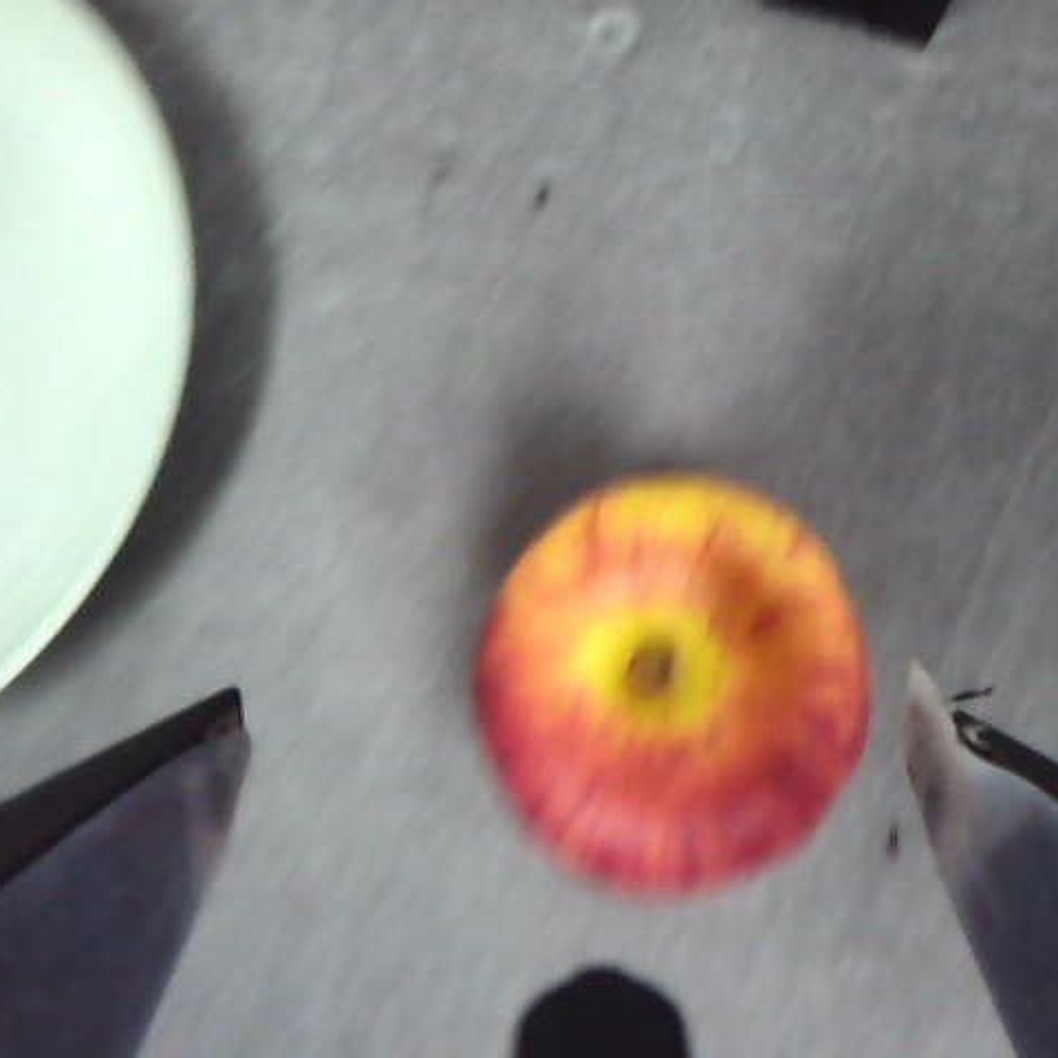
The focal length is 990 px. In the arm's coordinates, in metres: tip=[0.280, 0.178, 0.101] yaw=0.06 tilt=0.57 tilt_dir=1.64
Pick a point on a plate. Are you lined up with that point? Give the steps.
Plate: pixel (27, 208)
Where the gripper would land: (584, 718)
Offset right in the picture: about -0.132 m
Offset up in the picture: about 0.116 m
Picture right, in the arm's axes = (cos(yaw), sin(yaw)) = (cos(0.06), sin(0.06)) = (0.998, 0.060)
Picture up, in the arm's axes = (-sin(yaw), cos(yaw)) = (-0.060, 0.998)
Move = offset right * picture right + offset up * picture up = -0.132 * (0.998, 0.060) + 0.116 * (-0.060, 0.998) = (-0.139, 0.108) m
Target = tip + move = (0.280, 0.178) + (-0.139, 0.108) = (0.141, 0.286) m
Distance to move = sqrt((-0.139)^2 + 0.108^2) = 0.176 m
Lined up (within 0.02 m)? 0.176 >= 0.02, so no
